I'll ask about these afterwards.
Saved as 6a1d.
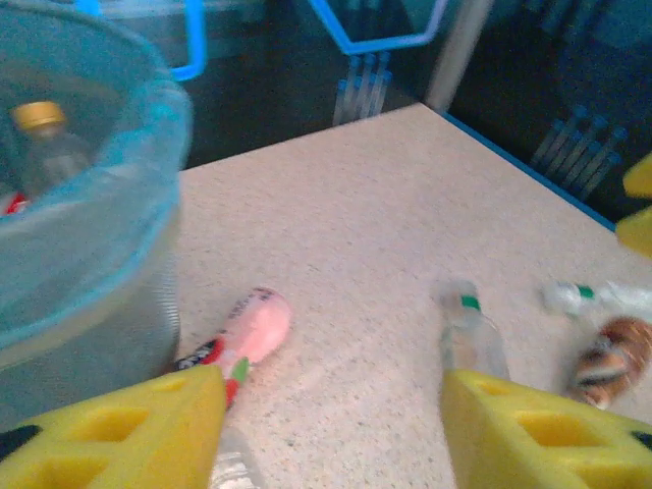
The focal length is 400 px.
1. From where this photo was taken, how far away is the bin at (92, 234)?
7.0 inches
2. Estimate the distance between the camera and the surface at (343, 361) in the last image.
17.3 inches
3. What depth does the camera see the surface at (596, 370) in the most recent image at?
16.9 inches
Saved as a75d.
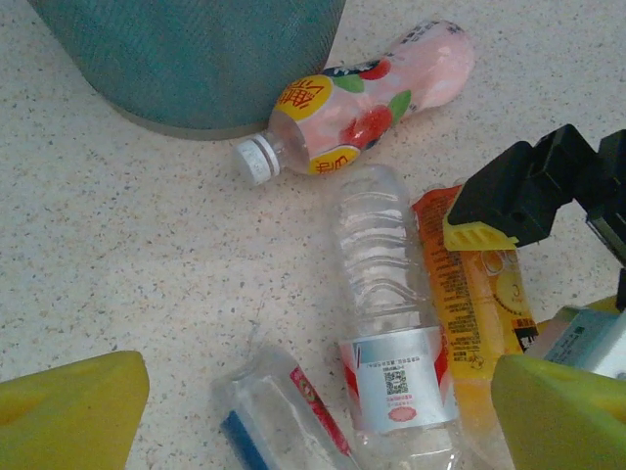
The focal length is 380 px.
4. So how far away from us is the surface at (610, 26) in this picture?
15.6 inches
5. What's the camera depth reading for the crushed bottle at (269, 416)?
7.9 inches
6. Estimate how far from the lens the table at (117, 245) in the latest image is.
10.6 inches
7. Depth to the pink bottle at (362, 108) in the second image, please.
10.0 inches
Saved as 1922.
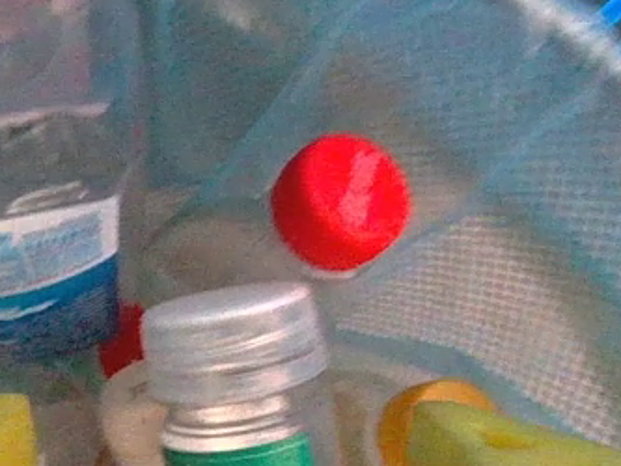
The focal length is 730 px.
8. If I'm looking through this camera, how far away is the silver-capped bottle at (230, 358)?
5.7 inches
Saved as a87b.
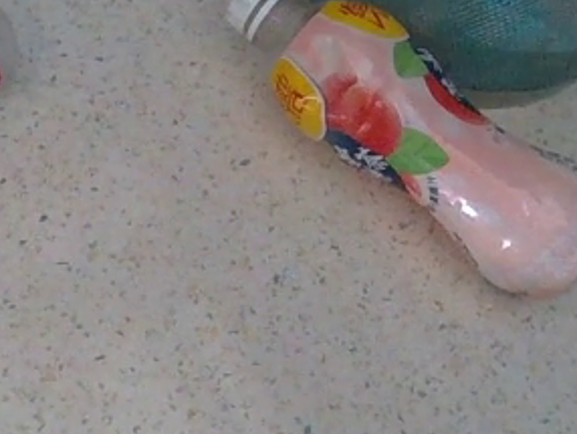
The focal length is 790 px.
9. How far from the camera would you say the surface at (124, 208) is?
14.8 inches
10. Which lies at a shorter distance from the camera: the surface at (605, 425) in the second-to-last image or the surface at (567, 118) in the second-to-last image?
the surface at (567, 118) in the second-to-last image
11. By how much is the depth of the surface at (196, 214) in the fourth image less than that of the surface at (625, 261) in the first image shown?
9.8 inches
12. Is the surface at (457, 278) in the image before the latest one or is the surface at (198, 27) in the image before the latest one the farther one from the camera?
the surface at (457, 278) in the image before the latest one
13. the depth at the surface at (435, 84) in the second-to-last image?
5.8 inches
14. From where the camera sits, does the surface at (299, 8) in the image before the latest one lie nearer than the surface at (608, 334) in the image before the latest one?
yes
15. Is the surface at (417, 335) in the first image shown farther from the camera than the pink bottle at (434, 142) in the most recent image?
yes
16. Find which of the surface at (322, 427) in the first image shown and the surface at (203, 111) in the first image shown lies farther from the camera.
the surface at (203, 111) in the first image shown
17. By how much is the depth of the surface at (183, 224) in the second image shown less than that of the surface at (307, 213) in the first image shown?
12.3 inches
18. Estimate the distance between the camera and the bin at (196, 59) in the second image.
8.6 inches
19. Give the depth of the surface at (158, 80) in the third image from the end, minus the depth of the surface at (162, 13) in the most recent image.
-7.7 inches
